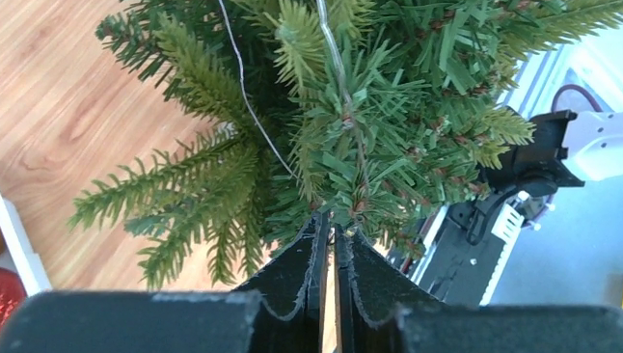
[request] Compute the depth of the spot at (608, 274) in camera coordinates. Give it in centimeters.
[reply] Approximately 64 centimeters.
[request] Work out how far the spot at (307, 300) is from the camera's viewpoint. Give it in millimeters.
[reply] Approximately 76 millimeters.
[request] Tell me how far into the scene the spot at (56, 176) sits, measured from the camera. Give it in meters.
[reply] Approximately 0.41 meters.
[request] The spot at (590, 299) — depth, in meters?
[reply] Approximately 0.62 meters.
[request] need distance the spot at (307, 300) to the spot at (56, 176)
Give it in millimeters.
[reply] Approximately 417 millimeters.
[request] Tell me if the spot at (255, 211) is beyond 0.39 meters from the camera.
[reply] Nope.
